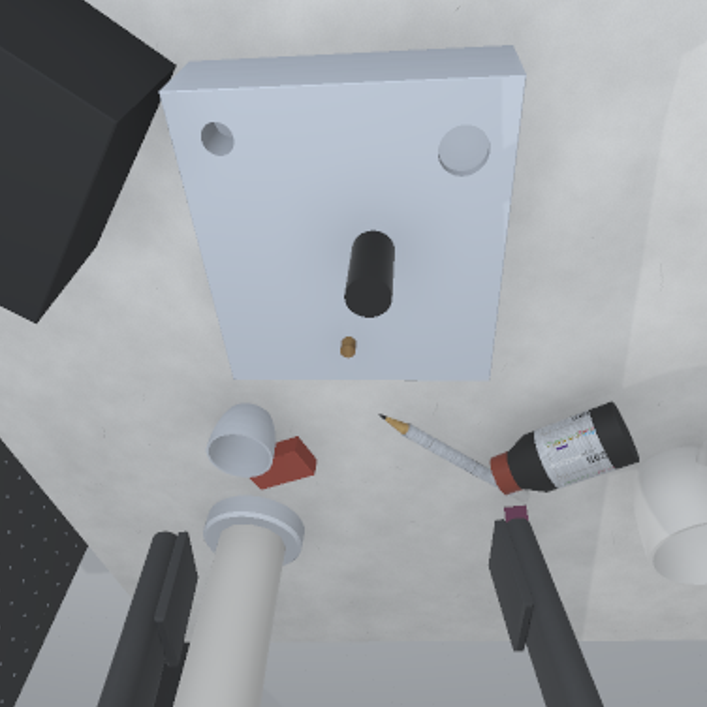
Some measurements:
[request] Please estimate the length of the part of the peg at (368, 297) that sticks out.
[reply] 4.2 centimeters.
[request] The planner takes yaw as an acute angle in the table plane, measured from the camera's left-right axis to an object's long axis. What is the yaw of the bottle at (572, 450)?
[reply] 36 degrees.
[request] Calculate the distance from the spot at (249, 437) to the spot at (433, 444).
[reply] 13.6 centimeters.
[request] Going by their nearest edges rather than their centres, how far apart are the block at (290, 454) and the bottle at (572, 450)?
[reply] 13.5 centimeters.
